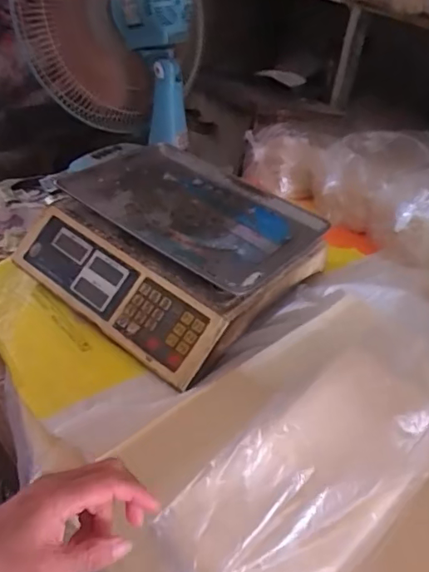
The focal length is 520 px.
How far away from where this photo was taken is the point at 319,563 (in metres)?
0.353

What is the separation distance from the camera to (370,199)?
2.906 feet

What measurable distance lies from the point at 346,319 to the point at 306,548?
0.388 meters

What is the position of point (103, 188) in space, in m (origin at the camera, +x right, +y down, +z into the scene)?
(-0.158, -0.138, 0.731)

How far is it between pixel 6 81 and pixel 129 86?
2.990ft

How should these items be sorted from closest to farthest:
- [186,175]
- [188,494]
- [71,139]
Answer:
[188,494]
[186,175]
[71,139]

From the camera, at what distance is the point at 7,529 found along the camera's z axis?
32.1 centimetres

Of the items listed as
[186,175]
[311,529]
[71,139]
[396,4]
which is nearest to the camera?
[311,529]

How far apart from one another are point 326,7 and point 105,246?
123.8 cm

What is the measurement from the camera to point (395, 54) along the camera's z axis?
1.268m

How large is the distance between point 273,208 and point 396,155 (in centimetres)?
30.4

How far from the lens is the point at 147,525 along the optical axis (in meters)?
0.379

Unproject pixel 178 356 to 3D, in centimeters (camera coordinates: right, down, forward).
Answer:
(-4.3, 8.3, 60.2)

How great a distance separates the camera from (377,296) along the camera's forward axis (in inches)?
28.85

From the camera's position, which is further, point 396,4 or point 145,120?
point 145,120

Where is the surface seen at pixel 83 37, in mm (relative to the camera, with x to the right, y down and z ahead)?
(-258, -487, 1020)

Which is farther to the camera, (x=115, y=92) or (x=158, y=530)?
(x=115, y=92)

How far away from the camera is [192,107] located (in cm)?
116.5

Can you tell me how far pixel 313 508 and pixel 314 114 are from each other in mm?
872

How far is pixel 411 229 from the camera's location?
32.62 inches

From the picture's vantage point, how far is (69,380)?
586 mm

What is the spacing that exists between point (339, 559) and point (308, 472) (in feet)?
0.205
